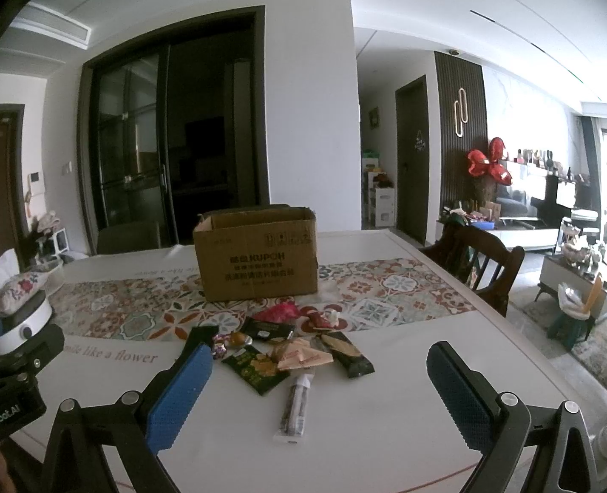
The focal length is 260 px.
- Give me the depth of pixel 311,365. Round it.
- The camera is 28 centimeters from pixel 311,365.
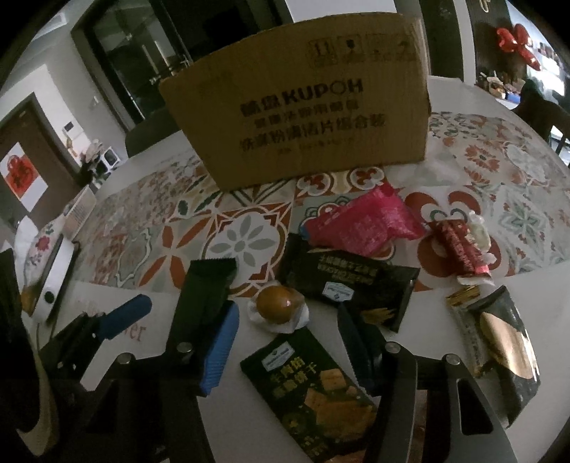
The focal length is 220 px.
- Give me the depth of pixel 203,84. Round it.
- The camera is 14 centimeters from pixel 203,84.
